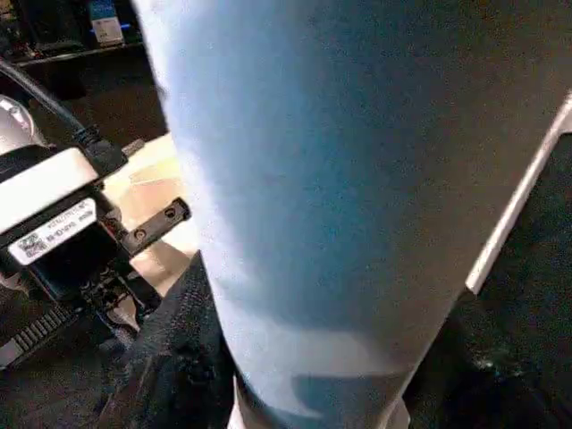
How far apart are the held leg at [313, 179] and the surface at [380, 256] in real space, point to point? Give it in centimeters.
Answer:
1.5
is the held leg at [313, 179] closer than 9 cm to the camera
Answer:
yes
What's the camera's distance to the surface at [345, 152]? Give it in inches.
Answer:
1.6
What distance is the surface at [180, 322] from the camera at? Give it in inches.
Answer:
2.9
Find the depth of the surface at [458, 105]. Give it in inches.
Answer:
1.4
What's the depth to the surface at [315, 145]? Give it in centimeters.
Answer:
4.0
